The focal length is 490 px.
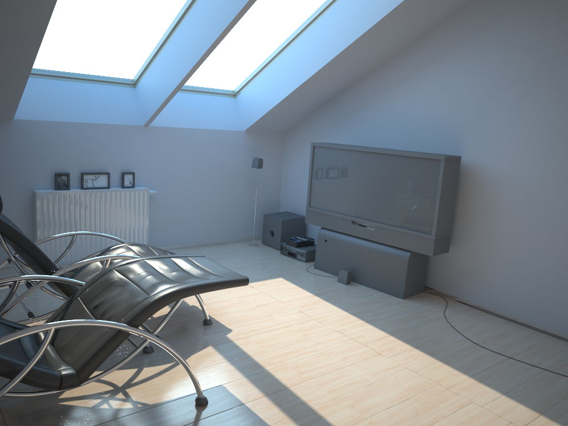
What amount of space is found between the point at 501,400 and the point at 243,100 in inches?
184

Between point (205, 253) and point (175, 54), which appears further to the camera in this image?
point (205, 253)

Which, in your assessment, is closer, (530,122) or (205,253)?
(530,122)

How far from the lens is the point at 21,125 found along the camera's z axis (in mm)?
4863

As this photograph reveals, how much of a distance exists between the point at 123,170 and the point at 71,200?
2.26 feet

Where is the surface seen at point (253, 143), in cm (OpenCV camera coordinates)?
(-41, -94, 662)

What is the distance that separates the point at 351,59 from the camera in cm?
526

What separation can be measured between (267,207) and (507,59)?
3646mm

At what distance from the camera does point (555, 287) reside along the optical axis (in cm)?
420

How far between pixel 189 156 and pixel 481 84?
133 inches

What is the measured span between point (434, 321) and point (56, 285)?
3.10 m

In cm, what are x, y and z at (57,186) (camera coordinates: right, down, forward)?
(-236, -28, 512)

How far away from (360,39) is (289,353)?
3133mm

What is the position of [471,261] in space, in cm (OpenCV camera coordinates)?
(183, 47, 479)

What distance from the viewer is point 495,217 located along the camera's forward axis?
458 centimetres

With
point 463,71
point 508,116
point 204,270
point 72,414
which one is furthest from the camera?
point 463,71

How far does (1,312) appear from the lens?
119 inches

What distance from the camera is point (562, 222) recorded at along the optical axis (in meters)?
4.12

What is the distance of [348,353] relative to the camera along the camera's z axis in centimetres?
365

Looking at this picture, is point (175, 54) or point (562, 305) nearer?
point (562, 305)

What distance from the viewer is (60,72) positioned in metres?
5.25

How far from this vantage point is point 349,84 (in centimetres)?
586

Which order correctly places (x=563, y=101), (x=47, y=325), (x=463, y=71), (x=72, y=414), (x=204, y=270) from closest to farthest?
(x=47, y=325)
(x=72, y=414)
(x=204, y=270)
(x=563, y=101)
(x=463, y=71)
